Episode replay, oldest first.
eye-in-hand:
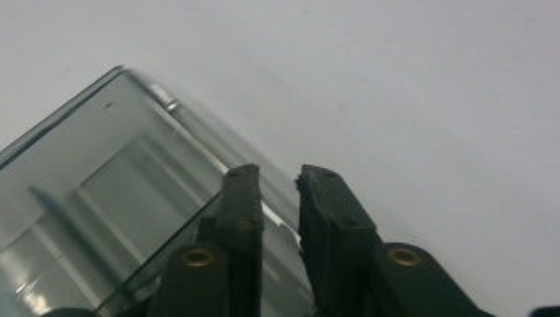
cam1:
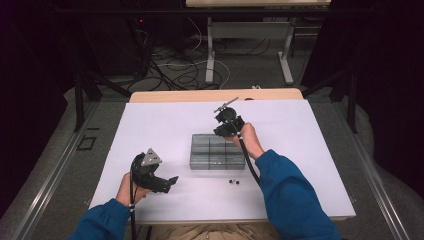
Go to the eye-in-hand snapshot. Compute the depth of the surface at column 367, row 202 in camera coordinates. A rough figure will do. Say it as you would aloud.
One hundred eighty-two millimetres.
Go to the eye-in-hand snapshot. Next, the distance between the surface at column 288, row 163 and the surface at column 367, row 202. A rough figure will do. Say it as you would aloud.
Forty-one millimetres.
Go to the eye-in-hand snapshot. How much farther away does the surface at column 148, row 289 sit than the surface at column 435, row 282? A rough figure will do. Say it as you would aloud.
Ninety-eight millimetres.
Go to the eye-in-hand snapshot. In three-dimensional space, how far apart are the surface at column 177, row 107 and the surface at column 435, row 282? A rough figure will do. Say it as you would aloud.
One hundred sixty-two millimetres.
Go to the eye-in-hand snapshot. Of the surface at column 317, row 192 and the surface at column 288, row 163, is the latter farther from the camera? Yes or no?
Yes.
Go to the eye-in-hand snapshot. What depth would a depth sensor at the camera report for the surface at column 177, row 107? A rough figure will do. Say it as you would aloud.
One hundred ninety-nine millimetres.
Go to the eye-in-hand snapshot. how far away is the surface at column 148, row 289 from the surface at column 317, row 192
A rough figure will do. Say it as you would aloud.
One hundred nine millimetres.
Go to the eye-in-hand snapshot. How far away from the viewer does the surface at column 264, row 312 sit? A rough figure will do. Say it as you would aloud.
One hundred sixty-two millimetres.
